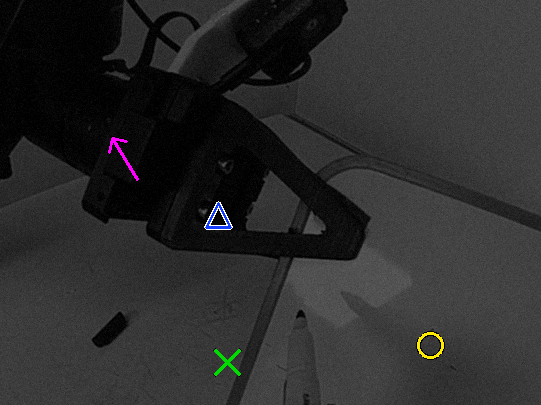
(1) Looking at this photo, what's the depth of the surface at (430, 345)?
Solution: roughly 158 mm
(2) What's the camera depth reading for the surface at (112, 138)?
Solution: roughly 159 mm
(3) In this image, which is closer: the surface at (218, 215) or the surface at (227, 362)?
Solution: the surface at (218, 215)
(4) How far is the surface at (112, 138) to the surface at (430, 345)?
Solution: roughly 154 mm
